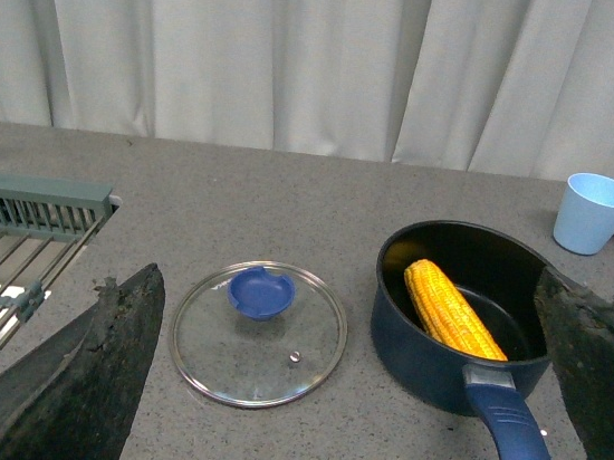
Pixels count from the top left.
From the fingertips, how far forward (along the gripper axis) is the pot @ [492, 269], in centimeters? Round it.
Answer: Roughly 28 cm ahead of the tips.
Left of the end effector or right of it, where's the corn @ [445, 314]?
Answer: Confirmed: right.
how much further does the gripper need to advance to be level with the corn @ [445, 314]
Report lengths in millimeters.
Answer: About 204 mm along the axis.
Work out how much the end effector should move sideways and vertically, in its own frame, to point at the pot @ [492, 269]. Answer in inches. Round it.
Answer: In the gripper's own frame, pointing the fingers straight at the pot @ [492, 269] calls for a shift of 7 in to the right and 9 in down.
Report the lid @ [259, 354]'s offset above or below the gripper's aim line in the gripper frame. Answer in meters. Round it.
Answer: In the gripper frame, the vertical correction needed to align with the lid @ [259, 354] is 0.26 m down.
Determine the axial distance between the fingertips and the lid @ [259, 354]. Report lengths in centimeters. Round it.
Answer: About 20 cm, forward only.
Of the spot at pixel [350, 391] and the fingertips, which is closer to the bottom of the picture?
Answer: The spot at pixel [350, 391] is closer to the bottom edge than the fingertips.
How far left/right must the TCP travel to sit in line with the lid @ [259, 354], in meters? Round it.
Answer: About 0.05 m to the left.
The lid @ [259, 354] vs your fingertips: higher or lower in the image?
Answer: The lid @ [259, 354] is lower in the image.
